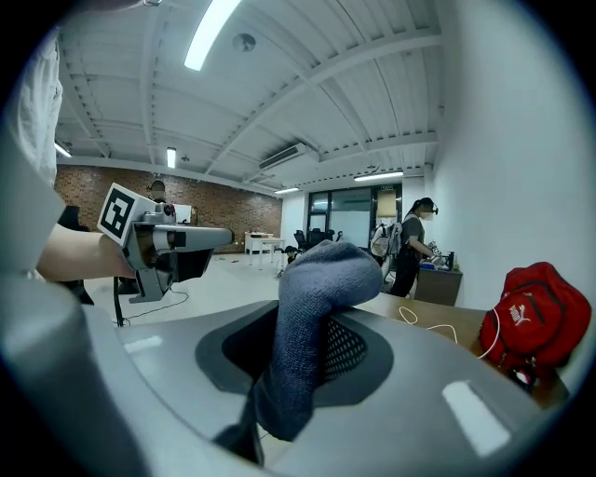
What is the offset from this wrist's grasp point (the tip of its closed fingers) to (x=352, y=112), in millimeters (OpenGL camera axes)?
(852, 1977, -1630)

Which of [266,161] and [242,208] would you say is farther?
[242,208]

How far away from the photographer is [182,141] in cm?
237.6

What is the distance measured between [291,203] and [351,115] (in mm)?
4350

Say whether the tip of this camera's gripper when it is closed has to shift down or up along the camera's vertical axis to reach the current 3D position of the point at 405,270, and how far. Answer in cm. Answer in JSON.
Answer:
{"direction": "down", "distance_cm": 36.7}

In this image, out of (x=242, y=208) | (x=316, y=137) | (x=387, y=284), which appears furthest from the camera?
(x=242, y=208)

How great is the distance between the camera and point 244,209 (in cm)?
523.1

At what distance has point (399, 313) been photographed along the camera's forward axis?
1.637 ft

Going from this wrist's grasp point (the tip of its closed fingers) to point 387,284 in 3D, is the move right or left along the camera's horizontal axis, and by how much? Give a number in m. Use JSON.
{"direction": "right", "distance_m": 1.578}

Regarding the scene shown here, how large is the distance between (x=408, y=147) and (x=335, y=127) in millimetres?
1641

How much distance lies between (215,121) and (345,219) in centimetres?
450.4

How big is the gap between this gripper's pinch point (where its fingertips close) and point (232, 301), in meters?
2.197

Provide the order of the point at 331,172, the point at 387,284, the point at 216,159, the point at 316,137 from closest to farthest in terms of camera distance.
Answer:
the point at 387,284 → the point at 316,137 → the point at 216,159 → the point at 331,172

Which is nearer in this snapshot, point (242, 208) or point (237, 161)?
point (237, 161)

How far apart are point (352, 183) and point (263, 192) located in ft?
11.595

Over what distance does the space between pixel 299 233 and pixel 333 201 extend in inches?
69.76

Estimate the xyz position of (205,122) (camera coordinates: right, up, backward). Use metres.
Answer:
(-1.772, 2.120, -1.964)

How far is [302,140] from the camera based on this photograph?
267.8cm

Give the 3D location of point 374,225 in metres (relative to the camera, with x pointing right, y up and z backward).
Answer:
(2.354, 0.258, -4.065)

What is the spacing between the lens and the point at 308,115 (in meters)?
1.962

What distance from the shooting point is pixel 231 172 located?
14.315 ft

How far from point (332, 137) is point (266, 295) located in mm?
3203

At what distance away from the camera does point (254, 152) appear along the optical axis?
10.585 feet

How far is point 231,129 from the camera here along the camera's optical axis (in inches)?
90.10

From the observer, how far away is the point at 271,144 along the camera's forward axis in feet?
9.497

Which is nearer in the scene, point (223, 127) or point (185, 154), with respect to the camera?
point (223, 127)

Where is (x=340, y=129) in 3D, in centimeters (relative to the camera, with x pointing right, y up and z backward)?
(77.2, 194.0, -222.4)
